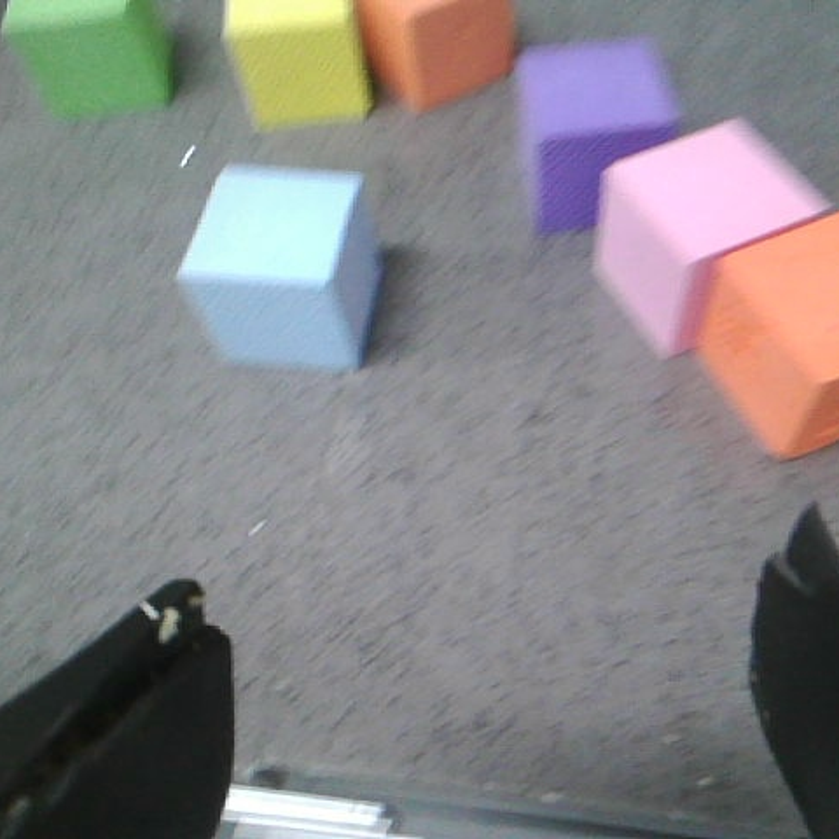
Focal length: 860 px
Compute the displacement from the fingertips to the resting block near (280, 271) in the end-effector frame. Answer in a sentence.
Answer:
Seen from the gripper's frame, the fingertips reach the resting block near (280, 271) by moving 7.5 cm left, 0.1 cm up and 22.5 cm forward.
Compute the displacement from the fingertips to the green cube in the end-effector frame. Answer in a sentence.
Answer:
Seen from the gripper's frame, the fingertips reach the green cube by moving 19.6 cm left, 7.9 cm up and 38.1 cm forward.
